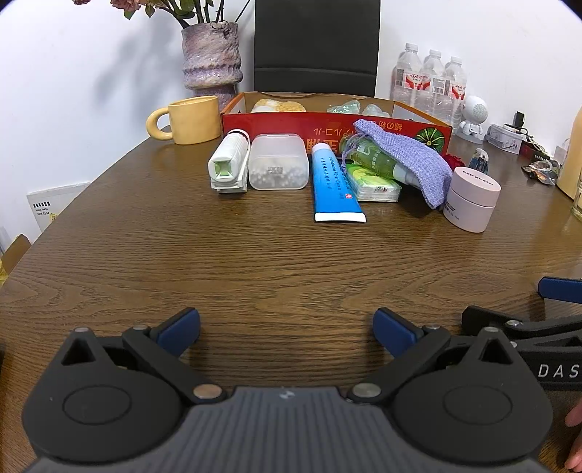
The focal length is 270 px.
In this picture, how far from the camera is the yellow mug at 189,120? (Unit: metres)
0.407 m.
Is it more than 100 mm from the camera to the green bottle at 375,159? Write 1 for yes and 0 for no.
1
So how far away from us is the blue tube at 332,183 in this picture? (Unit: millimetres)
266 mm.
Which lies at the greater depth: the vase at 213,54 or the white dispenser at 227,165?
The vase.
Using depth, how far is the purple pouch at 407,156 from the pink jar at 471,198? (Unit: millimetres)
76 mm.
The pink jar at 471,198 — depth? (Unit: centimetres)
21.3 cm.
